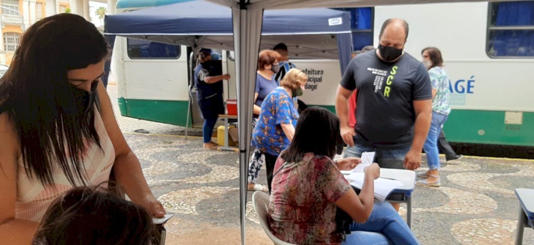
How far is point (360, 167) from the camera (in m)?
2.746
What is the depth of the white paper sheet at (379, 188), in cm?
256.2
